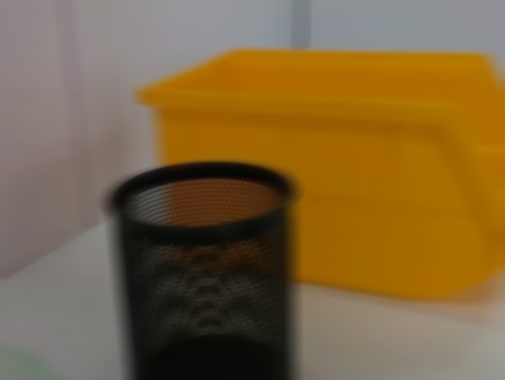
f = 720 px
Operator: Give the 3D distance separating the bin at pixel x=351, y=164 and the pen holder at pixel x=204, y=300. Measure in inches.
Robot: Just about 5.7 inches.
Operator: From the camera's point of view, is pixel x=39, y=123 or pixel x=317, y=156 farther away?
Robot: pixel x=39, y=123
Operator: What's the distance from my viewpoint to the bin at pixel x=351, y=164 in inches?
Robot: About 15.8 inches.
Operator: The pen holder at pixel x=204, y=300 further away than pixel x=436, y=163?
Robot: no
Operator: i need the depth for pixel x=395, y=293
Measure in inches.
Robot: Around 16.8 inches.
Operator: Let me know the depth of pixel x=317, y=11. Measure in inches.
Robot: Its depth is about 32.9 inches.
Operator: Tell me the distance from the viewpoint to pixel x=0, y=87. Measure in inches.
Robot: Approximately 17.8 inches.
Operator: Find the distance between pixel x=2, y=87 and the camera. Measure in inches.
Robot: That's 17.9 inches.
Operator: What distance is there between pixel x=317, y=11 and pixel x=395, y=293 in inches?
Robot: I get 19.2 inches.
